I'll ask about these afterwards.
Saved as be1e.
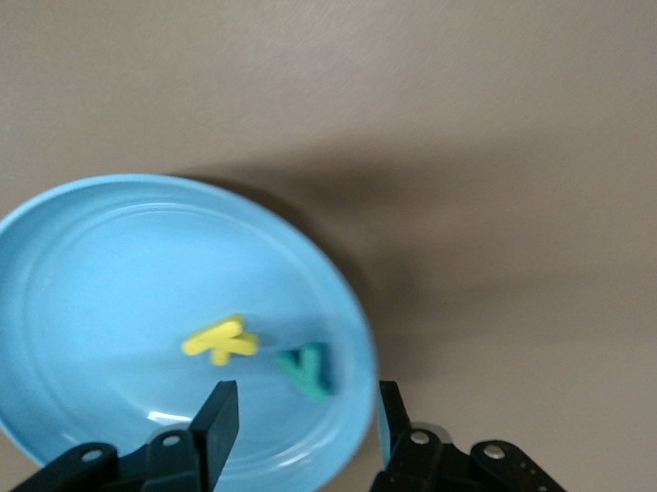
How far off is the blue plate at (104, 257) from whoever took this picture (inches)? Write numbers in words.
Eight inches
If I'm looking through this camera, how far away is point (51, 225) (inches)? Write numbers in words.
Seven inches
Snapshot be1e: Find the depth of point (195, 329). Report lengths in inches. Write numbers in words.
Eight inches
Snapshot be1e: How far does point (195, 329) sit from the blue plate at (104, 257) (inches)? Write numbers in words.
Two inches
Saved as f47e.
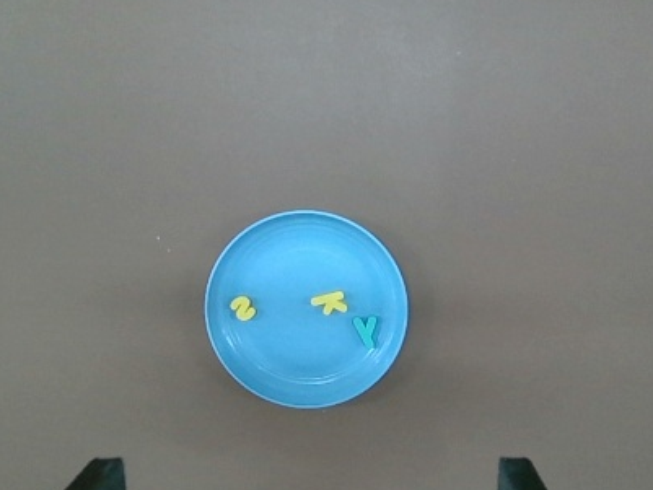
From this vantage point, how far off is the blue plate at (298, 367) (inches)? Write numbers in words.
Twenty-six inches
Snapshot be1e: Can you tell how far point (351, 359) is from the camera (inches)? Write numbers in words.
Eight inches
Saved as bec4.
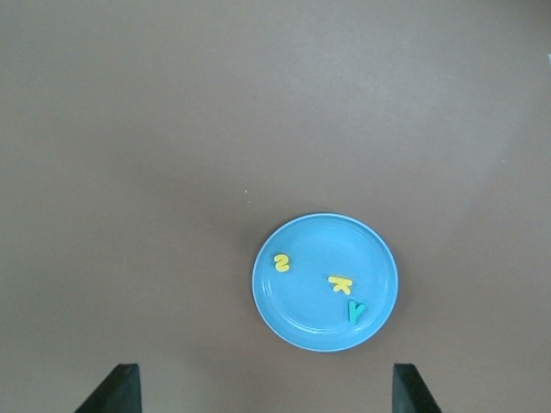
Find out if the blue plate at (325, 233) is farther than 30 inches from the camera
No
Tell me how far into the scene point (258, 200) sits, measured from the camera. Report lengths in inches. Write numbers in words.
Twenty-three inches
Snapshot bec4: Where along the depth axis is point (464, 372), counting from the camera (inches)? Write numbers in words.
Twenty-four inches
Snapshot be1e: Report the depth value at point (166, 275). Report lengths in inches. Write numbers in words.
Eight inches
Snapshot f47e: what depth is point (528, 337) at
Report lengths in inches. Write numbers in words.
Twenty-five inches
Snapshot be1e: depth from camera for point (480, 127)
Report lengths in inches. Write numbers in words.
Seven inches
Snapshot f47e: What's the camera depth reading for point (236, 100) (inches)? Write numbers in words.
Twenty-four inches
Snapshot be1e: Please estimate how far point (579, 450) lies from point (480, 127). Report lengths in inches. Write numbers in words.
Eight inches
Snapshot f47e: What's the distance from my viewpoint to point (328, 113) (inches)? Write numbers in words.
Twenty-four inches
